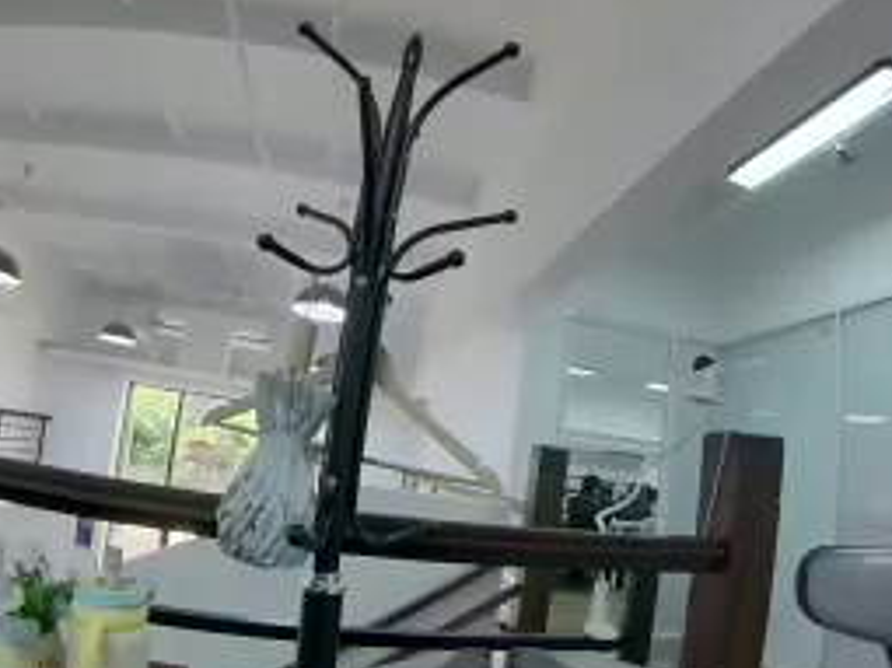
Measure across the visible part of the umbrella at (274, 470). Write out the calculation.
Real span ≈ 21.4 cm
Opposite edges: (252, 566), (296, 375)
Apparent span = sqrt((296 - 252)^2 + (566 - 375)^2) = 196 px
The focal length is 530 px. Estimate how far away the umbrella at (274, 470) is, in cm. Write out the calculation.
Depth = focal length * real span / apparent span = 530 * 21.4 / 196 = 57.9 cm
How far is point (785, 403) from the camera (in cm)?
347.6
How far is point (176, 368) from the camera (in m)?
6.25
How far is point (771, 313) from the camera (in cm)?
365.1
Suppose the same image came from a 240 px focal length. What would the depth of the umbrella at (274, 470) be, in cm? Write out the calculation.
Depth = focal length * real span / apparent span = 240 * 21.4 / 196 = 26.2 cm
